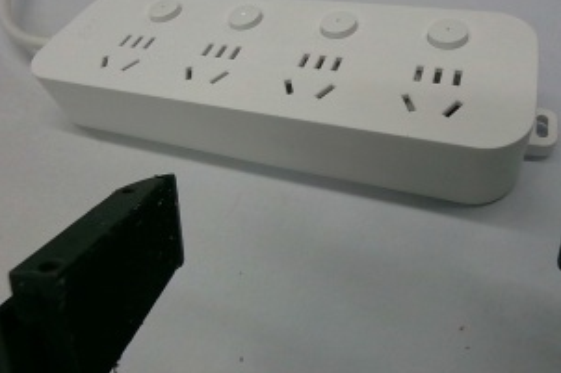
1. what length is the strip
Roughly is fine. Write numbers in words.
Nineteen centimetres
